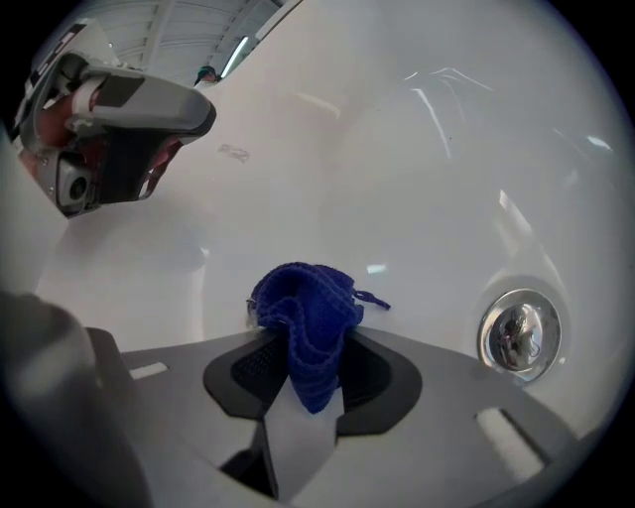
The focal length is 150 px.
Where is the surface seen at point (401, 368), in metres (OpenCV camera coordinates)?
(0.036, 0.050, 0.050)

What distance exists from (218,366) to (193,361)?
0.042 ft

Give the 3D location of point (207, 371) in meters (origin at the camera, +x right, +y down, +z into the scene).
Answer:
(-0.046, 0.050, 0.045)

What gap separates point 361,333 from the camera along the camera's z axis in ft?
0.261

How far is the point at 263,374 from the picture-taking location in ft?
0.232

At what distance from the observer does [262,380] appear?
70 mm

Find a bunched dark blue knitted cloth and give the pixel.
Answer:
[303,313]

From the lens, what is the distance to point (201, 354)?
5.4 cm

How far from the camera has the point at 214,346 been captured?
6.1cm

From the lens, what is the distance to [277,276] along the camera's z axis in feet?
0.315

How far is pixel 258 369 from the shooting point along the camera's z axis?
0.067 m

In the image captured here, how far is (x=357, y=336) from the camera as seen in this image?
0.253ft
